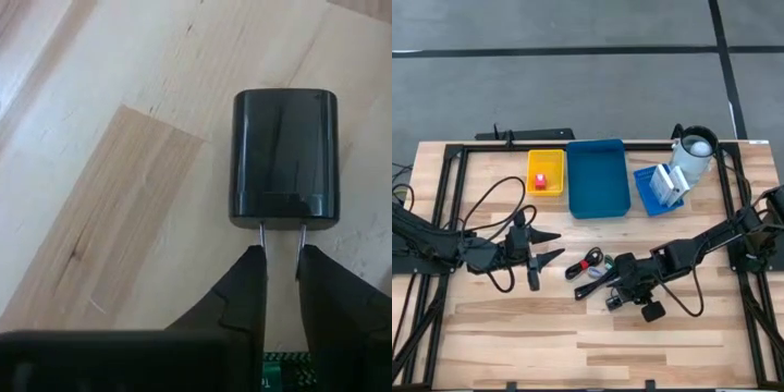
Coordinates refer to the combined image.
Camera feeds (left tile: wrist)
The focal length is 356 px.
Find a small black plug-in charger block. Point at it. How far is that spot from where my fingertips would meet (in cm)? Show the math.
Where the fingertips would meet: at (283, 259), depth ≈ 10.9 cm
Small black plug-in charger block: at (284, 158), depth ≈ 10.4 cm
Forward = object depth - fingertip depth = 10.4 - 10.9 = -0.5 cm
Right of the fingertips ≈ 0.0 cm
Down from the fingertips ≈ -3.1 cm
Straight-line distance = sqrt(forward^2 + right^2 + down^2) = sqrt((-0.5)^2 + 0.0^2 + (-3.1)^2) = 3.1 cm
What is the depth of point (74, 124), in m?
0.141
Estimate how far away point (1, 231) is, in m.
0.134
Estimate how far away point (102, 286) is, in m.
0.127
